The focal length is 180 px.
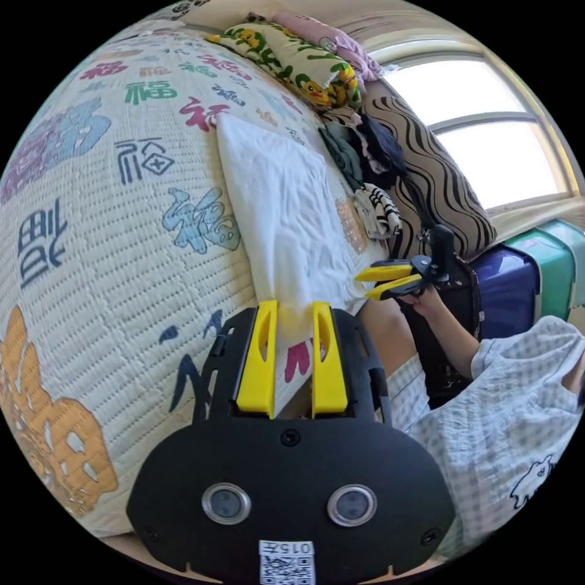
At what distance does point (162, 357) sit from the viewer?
4.15 inches

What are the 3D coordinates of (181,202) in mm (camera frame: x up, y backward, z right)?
(83, -133, -102)

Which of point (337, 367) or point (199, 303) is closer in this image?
point (337, 367)

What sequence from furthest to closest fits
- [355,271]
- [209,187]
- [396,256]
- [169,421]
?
1. [396,256]
2. [355,271]
3. [209,187]
4. [169,421]

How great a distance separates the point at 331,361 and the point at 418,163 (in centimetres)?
101.3

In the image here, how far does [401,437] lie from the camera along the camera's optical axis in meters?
0.040

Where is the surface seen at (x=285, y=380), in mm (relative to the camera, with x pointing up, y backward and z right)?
(-97, -182, -8)

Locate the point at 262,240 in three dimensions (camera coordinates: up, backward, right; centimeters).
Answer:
(5.0, -16.8, -2.9)

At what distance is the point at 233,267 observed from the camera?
167mm

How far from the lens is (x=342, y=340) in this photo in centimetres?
8.8

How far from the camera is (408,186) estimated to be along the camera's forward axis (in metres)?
0.672

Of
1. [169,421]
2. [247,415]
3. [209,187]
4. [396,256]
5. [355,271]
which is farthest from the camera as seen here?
[396,256]

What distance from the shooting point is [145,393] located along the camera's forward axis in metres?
0.088

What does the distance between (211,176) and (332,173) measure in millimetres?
412

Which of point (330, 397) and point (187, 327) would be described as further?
point (187, 327)

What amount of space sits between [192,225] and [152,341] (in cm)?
10.4

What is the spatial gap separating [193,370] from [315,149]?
0.573m

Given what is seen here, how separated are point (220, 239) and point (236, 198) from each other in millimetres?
49

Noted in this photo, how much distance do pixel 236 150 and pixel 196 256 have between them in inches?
5.74

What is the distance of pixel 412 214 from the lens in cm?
69.9

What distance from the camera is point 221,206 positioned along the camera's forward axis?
6.53 inches

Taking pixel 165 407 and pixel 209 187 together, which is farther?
pixel 209 187

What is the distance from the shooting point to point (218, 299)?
149 mm
